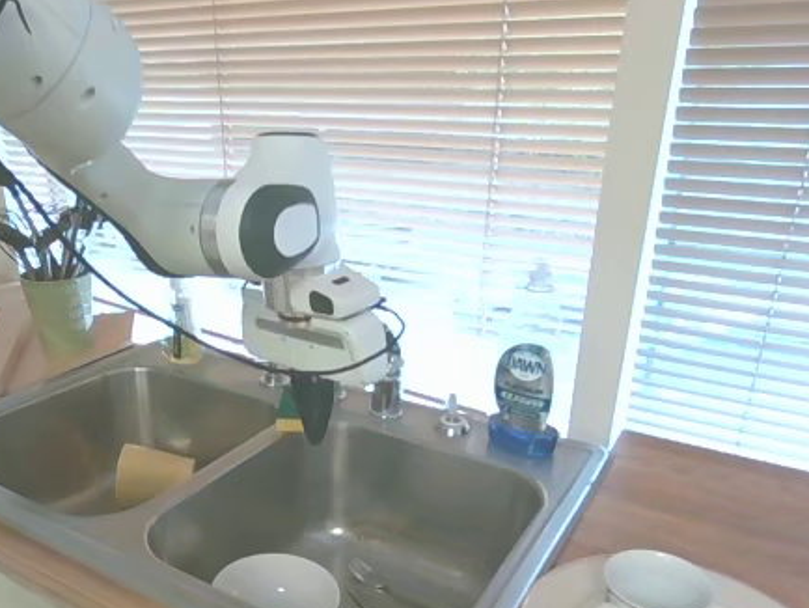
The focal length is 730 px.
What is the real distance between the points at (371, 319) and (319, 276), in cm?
6.9
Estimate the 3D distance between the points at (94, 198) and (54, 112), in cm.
17.3
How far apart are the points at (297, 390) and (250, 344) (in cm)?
8.1
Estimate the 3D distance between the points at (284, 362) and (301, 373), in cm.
2.3
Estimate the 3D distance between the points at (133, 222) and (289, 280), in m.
0.163
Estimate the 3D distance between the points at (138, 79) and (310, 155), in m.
0.234
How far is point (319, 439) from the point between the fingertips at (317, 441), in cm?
1.1
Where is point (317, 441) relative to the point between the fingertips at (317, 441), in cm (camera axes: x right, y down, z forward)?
0.0, -0.1, -1.2
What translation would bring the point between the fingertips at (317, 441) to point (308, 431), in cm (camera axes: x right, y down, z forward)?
-1.1, -1.1, -1.3
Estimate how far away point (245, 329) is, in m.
0.860
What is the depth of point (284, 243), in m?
0.659
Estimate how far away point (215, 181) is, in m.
0.673
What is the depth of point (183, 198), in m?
0.673
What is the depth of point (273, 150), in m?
0.684
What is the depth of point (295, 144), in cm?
69.0
